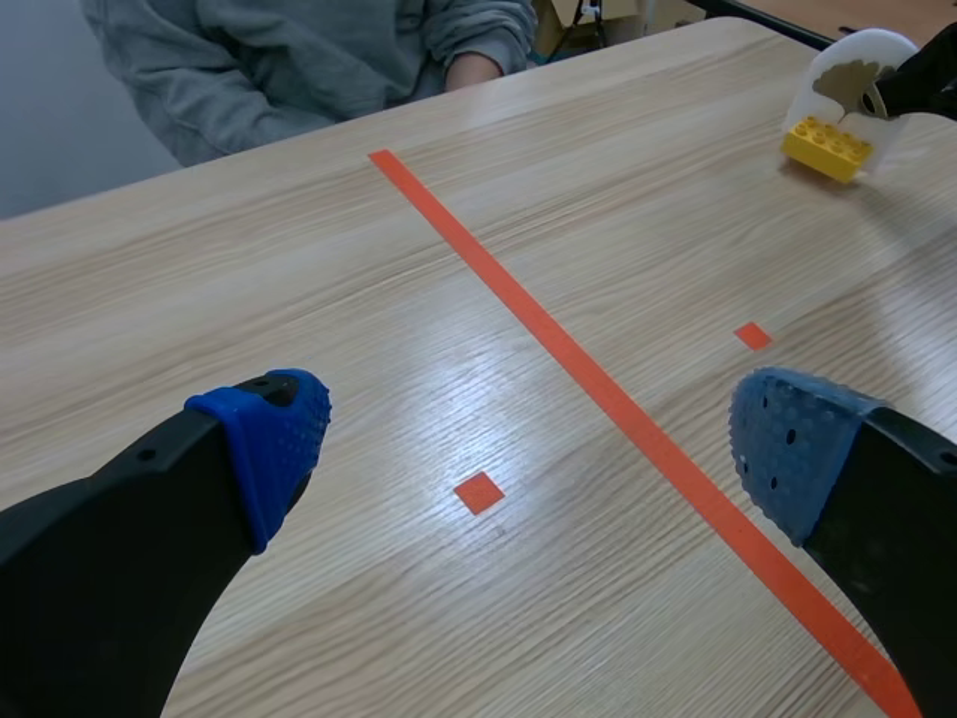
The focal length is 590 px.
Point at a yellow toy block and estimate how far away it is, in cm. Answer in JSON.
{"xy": [818, 145], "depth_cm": 48.6}
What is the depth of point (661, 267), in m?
0.43
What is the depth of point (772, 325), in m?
0.40
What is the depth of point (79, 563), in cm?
6.5
